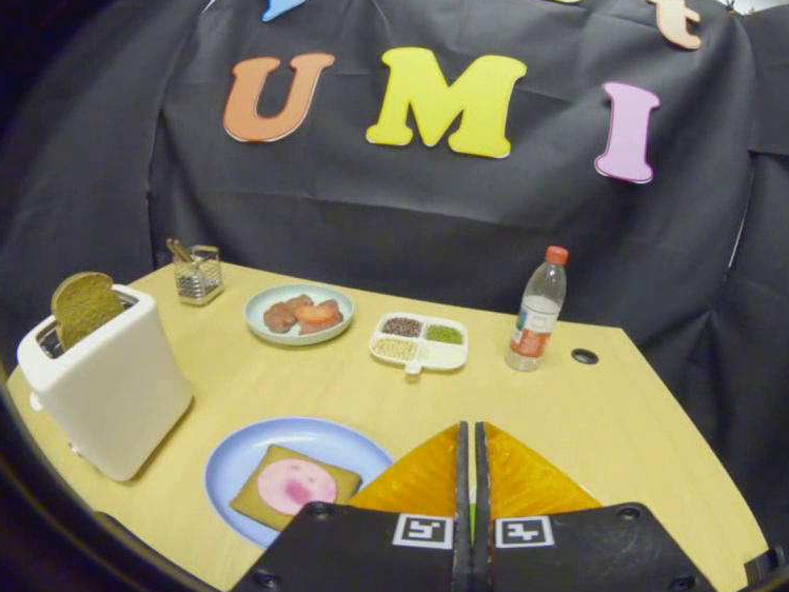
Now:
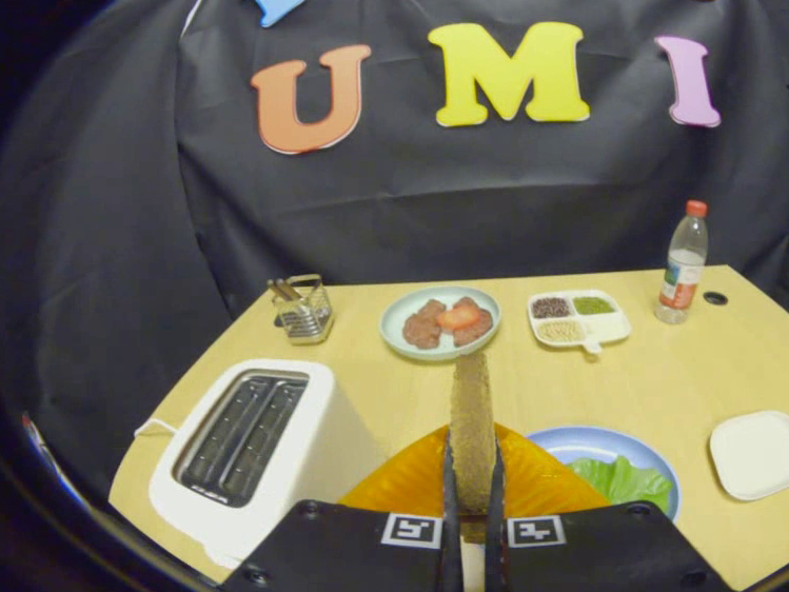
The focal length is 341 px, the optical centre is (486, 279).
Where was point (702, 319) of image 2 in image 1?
[554, 372]
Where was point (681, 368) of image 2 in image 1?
[492, 409]
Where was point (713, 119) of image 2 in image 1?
[644, 175]
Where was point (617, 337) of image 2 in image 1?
[447, 367]
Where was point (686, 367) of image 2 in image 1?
[499, 410]
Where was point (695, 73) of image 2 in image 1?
[637, 124]
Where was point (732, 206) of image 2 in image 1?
[649, 271]
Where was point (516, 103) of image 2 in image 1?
[441, 132]
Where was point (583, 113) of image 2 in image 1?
[502, 151]
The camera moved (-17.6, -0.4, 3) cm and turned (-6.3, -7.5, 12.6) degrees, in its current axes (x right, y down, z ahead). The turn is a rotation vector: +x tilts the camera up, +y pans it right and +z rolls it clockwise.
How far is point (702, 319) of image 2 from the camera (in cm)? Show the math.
Same point in image 1: (554, 372)
Lens distortion: too large to triangulate
Estimated depth ≈ 52.5 cm
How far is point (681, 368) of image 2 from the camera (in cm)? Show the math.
Same point in image 1: (492, 409)
Lens distortion: too large to triangulate
Estimated depth ≈ 41.8 cm
